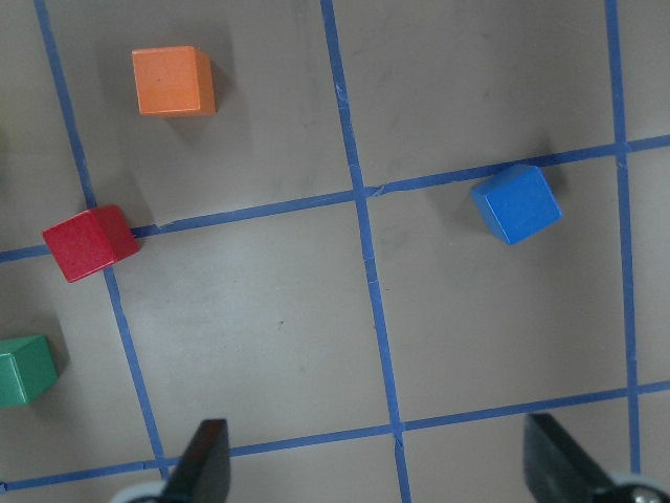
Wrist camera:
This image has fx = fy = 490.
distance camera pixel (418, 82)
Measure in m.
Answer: 0.423 meters
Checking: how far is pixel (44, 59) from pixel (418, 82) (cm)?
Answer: 32.7 centimeters
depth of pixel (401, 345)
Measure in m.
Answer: 0.473 meters
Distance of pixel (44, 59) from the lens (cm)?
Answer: 42.3 centimeters
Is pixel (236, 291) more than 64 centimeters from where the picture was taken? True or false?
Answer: False
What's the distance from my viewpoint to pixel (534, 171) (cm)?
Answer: 38.8 centimeters
